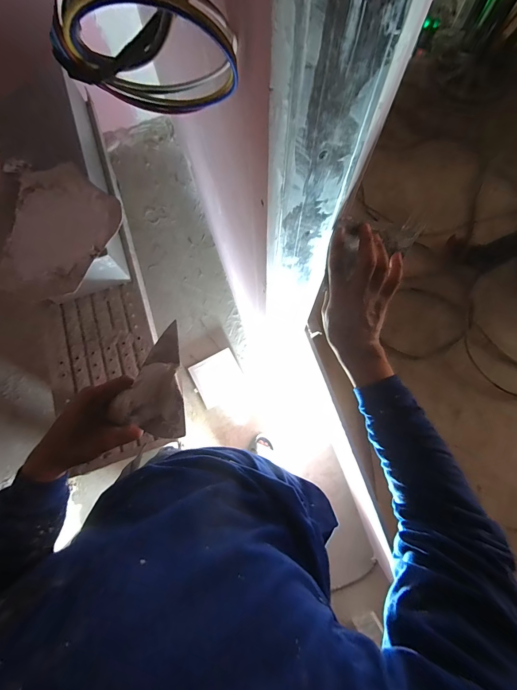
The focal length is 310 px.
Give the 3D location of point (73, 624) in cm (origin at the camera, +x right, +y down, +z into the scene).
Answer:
(-11.6, 17.5, 19.1)

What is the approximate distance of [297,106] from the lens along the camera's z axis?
20.8cm

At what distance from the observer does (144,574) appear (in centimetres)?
23.3

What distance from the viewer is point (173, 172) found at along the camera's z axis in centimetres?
175.9

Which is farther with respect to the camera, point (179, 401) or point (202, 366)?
point (202, 366)

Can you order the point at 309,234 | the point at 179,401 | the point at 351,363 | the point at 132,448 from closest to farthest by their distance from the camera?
the point at 179,401 → the point at 309,234 → the point at 351,363 → the point at 132,448

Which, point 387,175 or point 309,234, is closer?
point 309,234

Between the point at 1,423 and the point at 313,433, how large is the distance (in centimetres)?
148.9

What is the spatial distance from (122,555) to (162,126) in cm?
224.2

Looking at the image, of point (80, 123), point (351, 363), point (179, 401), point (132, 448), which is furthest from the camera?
point (80, 123)

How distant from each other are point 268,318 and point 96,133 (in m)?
1.22

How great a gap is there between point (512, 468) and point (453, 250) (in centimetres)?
109.1

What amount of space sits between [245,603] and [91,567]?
0.386 feet

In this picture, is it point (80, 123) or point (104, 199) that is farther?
point (80, 123)

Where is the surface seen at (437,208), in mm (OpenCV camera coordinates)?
(988, -753, 1684)

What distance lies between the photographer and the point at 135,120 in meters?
2.01

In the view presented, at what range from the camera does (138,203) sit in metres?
1.75

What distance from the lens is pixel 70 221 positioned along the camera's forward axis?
1.07 meters

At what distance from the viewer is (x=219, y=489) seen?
360mm

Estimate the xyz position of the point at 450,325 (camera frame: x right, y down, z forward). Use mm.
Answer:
(907, -91, 1442)

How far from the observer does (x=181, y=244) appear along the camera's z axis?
66.08 inches

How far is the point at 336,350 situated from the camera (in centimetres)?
42.0

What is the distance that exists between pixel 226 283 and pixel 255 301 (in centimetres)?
19.0
